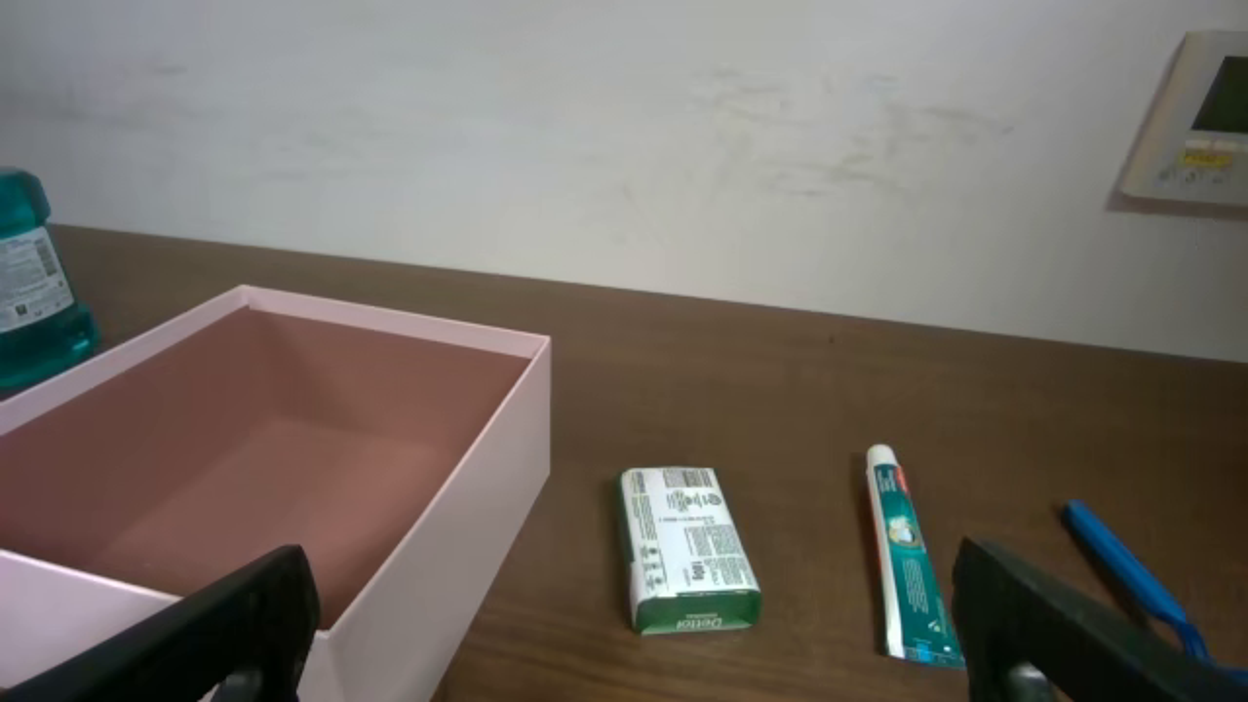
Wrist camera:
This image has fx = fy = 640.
Input: Moving the teal Listerine mouthwash bottle toward the green-and-white carton located at (695, 593): is that a move to the left or to the right in this view?
Output: right
Input: Is the teal Listerine mouthwash bottle farther from the camera or closer to it than the green-and-white carton located at (695, 593)?
Output: farther
Input: To get the teal Listerine mouthwash bottle onto the green-and-white carton located at (695, 593), is the required image direction down or up?
Output: down
Input: Is the 35 millimetres finger gap too small to fit the green-and-white carton located at (695, 593)? Yes or no?
Output: Yes.
